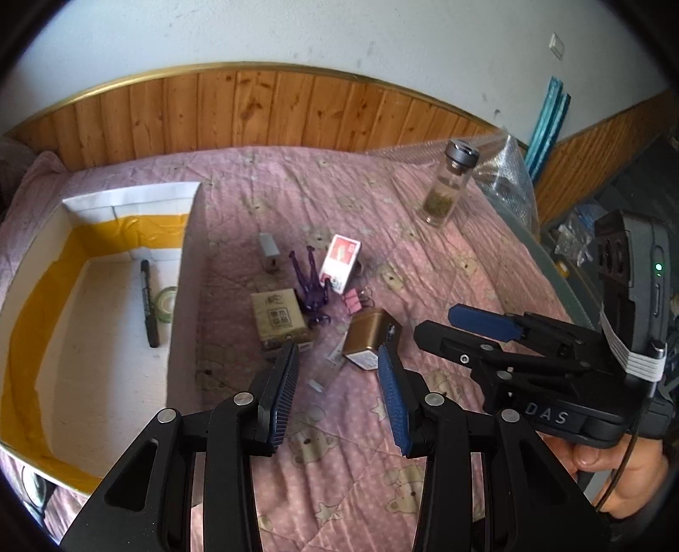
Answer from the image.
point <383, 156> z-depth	27.4 in
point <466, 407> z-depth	10.6 in
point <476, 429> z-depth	2.5 in
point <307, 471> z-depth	7.8 in
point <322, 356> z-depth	11.2 in
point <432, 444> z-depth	2.5 in
